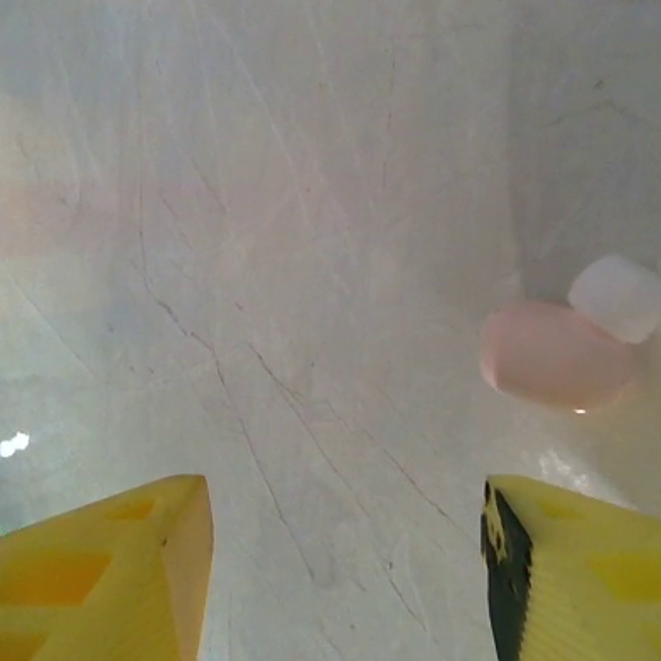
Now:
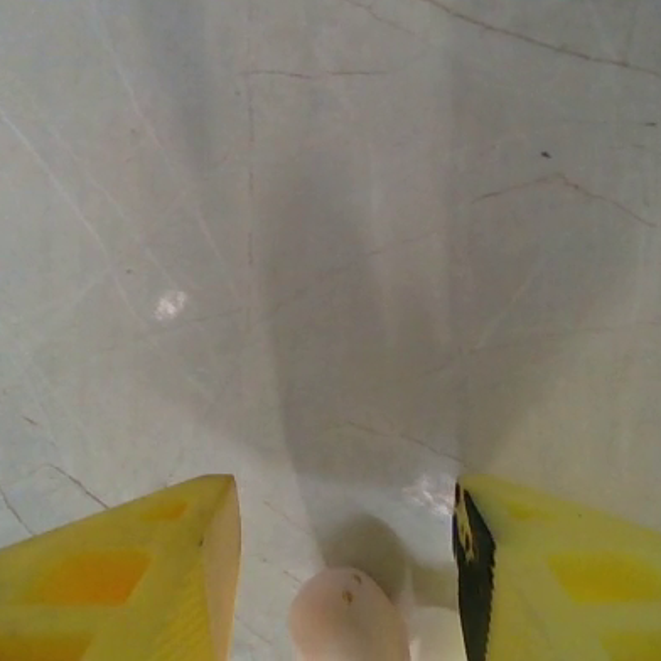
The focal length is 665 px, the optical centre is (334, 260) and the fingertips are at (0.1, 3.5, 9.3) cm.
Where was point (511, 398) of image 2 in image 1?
[566, 305]
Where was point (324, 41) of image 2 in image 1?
[444, 8]
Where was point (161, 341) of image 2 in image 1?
[322, 244]
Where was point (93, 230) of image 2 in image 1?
[290, 159]
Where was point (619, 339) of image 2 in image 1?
[659, 253]
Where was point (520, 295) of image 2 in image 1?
[576, 210]
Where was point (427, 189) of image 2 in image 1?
[508, 120]
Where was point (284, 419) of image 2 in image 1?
[396, 313]
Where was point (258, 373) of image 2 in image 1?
[381, 274]
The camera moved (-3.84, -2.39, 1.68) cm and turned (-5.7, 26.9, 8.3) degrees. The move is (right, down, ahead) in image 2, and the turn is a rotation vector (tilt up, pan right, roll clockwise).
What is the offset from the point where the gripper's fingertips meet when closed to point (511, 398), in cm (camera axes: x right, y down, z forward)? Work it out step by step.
Same point in image 1: (566, 305)
Lens distortion: small
Corrected for the turn = (566, 305) rotated by (5.7, -26.9, -8.3) degrees = (244, 227)
Parallax in x = 244 - 511 = -267 px
Pixels from centre = 244 - 334 = -90 px
Depth = (focal length * move right - pixels from centre * move ahead) / parallax = (665 * (-3.84) - (-90) * 1.68) / (-267) = (-2553.6 - (-151.2)) / (-267) = -2402.4 / (-267) = 9.0 cm
Right of the camera = (x - centre x) * depth / focal length = (511 - 334) * 9.0 / 665 = 2.4 cm
Down from the camera = (y - centre y) * depth / focal length = (398 - 260) * 9.0 / 665 = 1.9 cm
Offset = (right, down, depth) - fingertips = (2.4, 1.9, 9.0) - (0.1, 3.5, 9.3) = (2.3, -1.6, -0.3) cm
Is that point where the fingertips would close? maybe
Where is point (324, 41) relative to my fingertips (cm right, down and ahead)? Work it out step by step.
Same point in image 1: (444, 8)
Lens distortion: small
Corrected for the turn = (444, 8) rotated by (5.7, -26.9, -8.3) degrees = (75, -77)
Parallax in x = 75 - 324 = -249 px
Pixels from centre = 75 - 334 = -259 px
Depth = (focal length * move right - pixels from centre * move ahead) / parallax = (665 * (-3.84) - (-259) * 1.68) / (-249) = (-2553.6 - (-435.12)) / (-249) = -2118.48 / (-249) = 8.5 cm
Right of the camera = (x - centre x) * depth / focal length = (324 - 334) * 8.5 / 665 = -0.1 cm
Down from the camera = (y - centre y) * depth / focal length = (41 - 260) * 8.5 / 665 = -2.8 cm
Offset = (right, down, depth) - fingertips = (-0.1, -2.8, 8.5) - (0.1, 3.5, 9.3) = (-0.2, -6.3, -0.8) cm
Is that point where the fingertips would close? no
